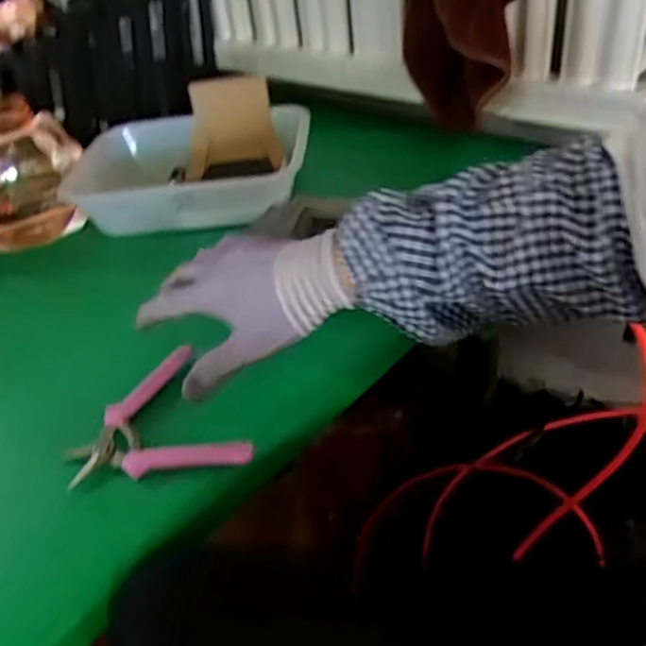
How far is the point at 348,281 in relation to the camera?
41.4cm

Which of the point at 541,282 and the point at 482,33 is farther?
the point at 482,33

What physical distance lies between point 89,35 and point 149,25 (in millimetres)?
170

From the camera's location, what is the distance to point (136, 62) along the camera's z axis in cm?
104.0

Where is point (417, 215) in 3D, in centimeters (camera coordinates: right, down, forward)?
(6.1, -6.9, 41.9)

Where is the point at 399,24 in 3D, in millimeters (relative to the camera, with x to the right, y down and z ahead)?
(95, -368, 802)

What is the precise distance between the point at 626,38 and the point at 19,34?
35.60 inches

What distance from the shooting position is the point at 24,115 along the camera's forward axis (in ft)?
2.44

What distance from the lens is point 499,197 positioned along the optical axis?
1.319ft

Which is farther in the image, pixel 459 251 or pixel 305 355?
pixel 305 355

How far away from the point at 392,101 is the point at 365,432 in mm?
509

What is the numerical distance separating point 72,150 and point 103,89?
0.20 m

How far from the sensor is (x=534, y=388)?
1080 millimetres

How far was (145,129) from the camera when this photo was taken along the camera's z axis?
838 millimetres

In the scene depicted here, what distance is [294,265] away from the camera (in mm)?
434

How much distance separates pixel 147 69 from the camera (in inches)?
41.39

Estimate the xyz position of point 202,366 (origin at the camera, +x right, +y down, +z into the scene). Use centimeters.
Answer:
(-8.2, 3.0, 44.3)

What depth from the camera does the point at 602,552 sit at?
0.84m

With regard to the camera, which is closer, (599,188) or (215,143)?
(599,188)

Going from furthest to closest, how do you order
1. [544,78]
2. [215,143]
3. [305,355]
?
[215,143] → [544,78] → [305,355]

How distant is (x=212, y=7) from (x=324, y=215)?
1.668 feet

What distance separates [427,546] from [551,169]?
67.6cm

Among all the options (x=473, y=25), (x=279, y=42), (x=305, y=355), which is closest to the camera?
(x=305, y=355)
